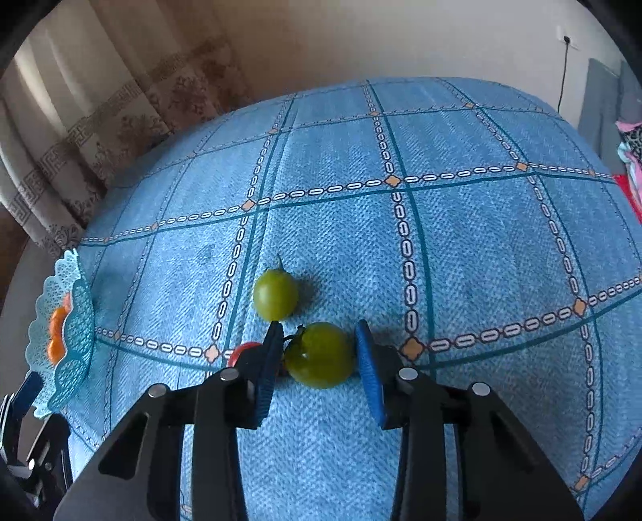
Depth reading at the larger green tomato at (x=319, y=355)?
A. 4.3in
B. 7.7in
A
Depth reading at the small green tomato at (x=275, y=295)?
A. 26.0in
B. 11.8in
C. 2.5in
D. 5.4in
D
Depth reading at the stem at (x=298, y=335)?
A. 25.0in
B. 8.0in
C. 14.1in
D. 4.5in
D
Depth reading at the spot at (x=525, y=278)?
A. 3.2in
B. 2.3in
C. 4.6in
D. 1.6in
C
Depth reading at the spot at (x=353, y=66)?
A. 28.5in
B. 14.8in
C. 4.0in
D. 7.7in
A
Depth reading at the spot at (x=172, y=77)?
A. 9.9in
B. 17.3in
B
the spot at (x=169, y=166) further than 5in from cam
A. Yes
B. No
A
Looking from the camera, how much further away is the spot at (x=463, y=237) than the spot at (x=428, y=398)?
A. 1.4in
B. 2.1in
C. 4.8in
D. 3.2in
D
